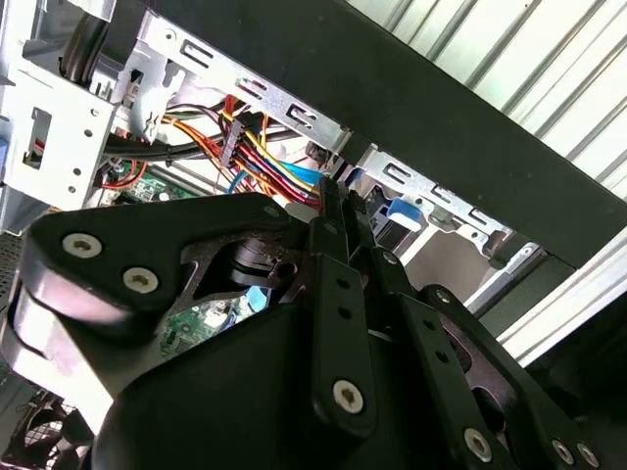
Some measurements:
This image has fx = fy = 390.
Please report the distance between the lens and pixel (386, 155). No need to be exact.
approx. 16 cm

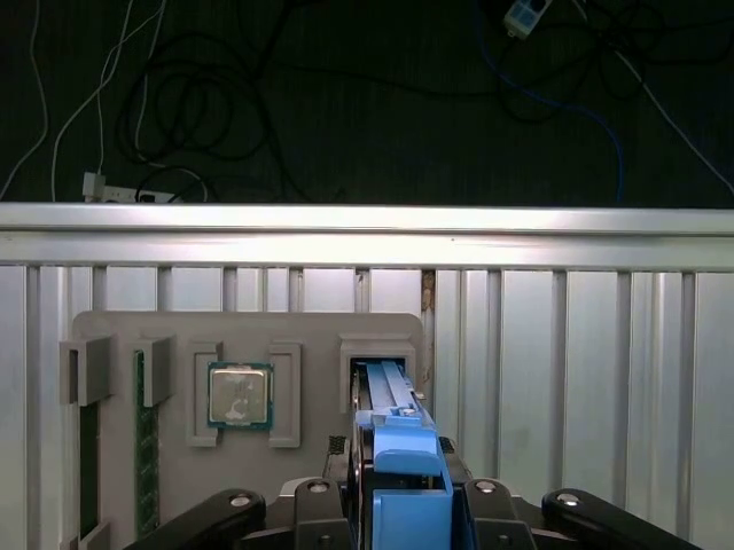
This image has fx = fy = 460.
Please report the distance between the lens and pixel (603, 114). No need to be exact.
approx. 110 cm

